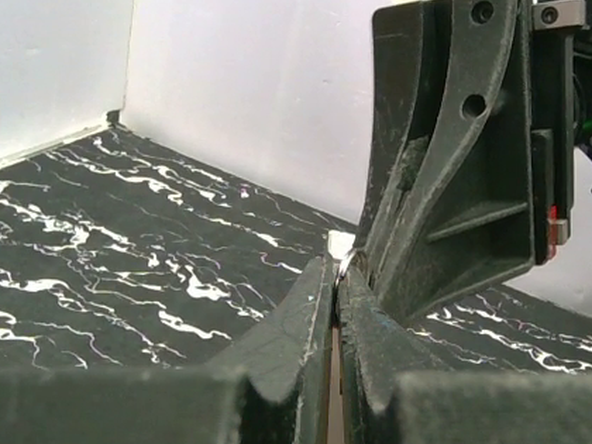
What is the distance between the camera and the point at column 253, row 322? about 51.2cm
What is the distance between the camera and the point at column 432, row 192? about 16.7cm
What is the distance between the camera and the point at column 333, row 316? about 12.4cm
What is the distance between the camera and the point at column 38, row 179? about 64.0cm
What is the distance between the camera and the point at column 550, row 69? about 19.0cm
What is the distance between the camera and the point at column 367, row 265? about 16.2cm
